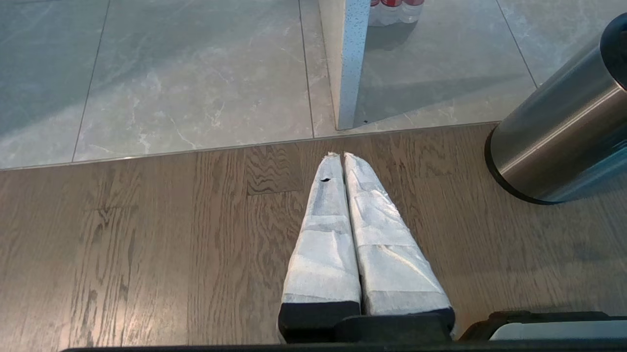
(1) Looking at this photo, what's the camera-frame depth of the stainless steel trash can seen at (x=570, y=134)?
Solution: It's about 54.3 cm away.
